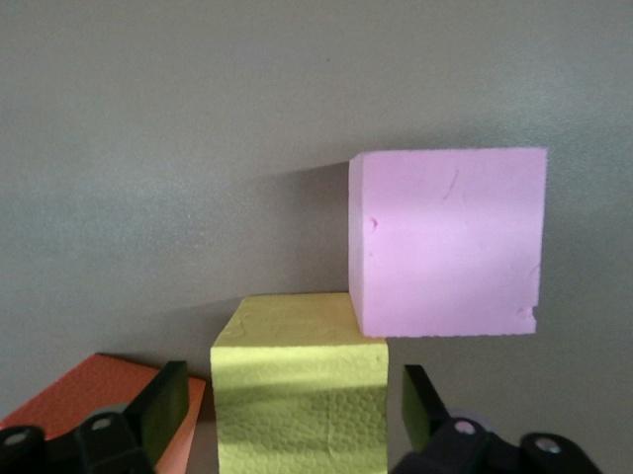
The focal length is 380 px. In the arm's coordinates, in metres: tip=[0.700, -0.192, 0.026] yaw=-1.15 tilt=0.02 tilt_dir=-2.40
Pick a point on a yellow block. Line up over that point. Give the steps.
Yellow block: at (299, 394)
Spot straight below the gripper: (295, 385)
Gap right in the image ≈ 0.004 m
Gap up in the image ≈ 0.014 m (measured parallel to the ground, though from here the point appears below the landing spot)
Image right, in the arm's axes = (cos(yaw), sin(yaw)) = (cos(-1.15), sin(-1.15)) = (0.408, -0.913)
Image up, in the arm's axes = (-sin(yaw), cos(yaw)) = (0.913, 0.408)
Move = gap right × image right + gap up × image up = 0.004 × (0.408, -0.913) + 0.014 × (0.913, 0.408) = (0.014, 0.002) m
Goal = tip + move = (0.700, -0.192) + (0.014, 0.002) = (0.714, -0.190) m
Distance to move = √(0.014² + 0.002²) = 0.014 m
Already lined up (within 0.02 m)? 0.014 < 0.02, so yes
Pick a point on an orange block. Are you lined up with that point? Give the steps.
Orange block: at (98, 394)
Spot straight below the gripper: (295, 385)
Gap right in the image ≈ -0.085 m
Gap up in the image ≈ -0.002 m
Image right, in the arm's axes = (cos(yaw), sin(yaw)) = (cos(-1.15), sin(-1.15)) = (0.408, -0.913)
Image up, in the arm's axes = (-sin(yaw), cos(yaw)) = (0.913, 0.408)
Move = gap right × image right + gap up × image up = -0.085 × (0.408, -0.913) + (-0.002) × (0.913, 0.408) = (-0.037, 0.077) m
Goal = tip + move = (0.700, -0.192) + (-0.037, 0.077) = (0.663, -0.115) m
Distance to move = √((-0.037)² + 0.077²) = 0.085 m
Lined up (within 0.02 m)? 0.085 ≥ 0.02, so no
